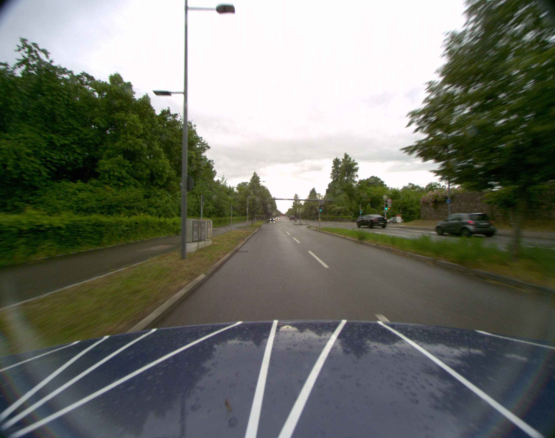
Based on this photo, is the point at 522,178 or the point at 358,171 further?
the point at 358,171

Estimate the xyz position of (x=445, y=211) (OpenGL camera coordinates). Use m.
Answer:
(19.68, 0.83, -23.84)

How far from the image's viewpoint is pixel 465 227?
1253cm

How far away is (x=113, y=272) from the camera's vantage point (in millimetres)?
5948

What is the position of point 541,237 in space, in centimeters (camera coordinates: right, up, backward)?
(1509, -108, -1166)

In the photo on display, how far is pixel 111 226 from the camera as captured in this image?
997cm

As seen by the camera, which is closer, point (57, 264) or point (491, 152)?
point (491, 152)

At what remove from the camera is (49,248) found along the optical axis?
7234 mm

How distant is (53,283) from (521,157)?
11.3 meters

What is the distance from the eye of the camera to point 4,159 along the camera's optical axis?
11857mm

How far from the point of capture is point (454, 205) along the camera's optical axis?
2273 cm

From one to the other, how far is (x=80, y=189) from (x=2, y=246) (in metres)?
11.3

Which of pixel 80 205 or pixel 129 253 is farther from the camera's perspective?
pixel 80 205

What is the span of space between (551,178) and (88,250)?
1440 centimetres

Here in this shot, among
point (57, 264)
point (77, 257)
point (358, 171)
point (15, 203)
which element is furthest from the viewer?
point (358, 171)

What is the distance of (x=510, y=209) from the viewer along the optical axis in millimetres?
16190

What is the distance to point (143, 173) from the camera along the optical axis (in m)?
18.5

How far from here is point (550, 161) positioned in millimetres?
3895

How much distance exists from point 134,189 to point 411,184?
8614 centimetres

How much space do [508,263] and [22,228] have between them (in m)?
14.3

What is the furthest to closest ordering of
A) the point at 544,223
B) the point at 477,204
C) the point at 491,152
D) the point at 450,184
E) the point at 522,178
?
the point at 477,204, the point at 544,223, the point at 450,184, the point at 491,152, the point at 522,178

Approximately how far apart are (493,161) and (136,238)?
15.3 m

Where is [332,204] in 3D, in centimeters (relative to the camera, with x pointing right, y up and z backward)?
(1492, 399, -5533)
